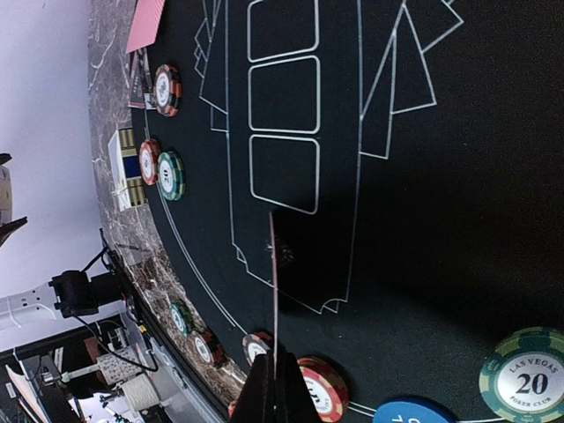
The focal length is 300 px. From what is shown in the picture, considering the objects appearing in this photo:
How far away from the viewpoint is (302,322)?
6.06 inches

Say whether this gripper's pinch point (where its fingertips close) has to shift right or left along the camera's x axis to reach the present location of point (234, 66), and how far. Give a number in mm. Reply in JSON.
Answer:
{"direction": "left", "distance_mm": 22}

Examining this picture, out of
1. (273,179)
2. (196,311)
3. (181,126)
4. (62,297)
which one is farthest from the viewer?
(62,297)

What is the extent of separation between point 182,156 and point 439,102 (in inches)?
7.18

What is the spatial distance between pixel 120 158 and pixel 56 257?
0.520 metres

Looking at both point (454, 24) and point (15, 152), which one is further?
point (15, 152)

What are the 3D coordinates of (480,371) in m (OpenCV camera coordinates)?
(0.076, 0.059, 0.082)

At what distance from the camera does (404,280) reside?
104 mm

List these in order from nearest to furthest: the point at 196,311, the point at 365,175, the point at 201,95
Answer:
1. the point at 365,175
2. the point at 201,95
3. the point at 196,311

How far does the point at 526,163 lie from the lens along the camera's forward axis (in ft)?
0.209

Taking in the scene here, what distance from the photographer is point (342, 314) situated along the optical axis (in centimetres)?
13.1

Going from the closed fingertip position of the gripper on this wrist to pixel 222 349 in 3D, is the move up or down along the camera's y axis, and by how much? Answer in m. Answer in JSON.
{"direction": "down", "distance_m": 0.072}

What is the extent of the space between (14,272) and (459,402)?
2.797ft

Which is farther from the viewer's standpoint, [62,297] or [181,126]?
[62,297]

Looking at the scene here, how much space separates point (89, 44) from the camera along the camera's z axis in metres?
0.488

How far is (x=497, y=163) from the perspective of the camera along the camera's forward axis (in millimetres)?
71

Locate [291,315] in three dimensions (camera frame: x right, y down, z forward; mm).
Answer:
(10, 57, 160)

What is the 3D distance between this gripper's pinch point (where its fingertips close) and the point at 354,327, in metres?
0.049

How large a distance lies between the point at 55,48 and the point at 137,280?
55.4 centimetres

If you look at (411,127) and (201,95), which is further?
(201,95)

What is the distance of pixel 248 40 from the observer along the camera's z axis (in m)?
0.137

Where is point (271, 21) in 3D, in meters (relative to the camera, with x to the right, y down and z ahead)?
(-0.001, -0.089, 0.123)

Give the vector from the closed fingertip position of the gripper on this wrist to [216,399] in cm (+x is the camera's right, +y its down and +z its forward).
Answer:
(-7.0, 17.4, 21.8)

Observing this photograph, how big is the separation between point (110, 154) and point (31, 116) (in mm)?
399

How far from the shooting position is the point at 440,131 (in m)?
0.083

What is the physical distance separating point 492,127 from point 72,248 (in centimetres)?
82.4

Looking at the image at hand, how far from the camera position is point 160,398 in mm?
695
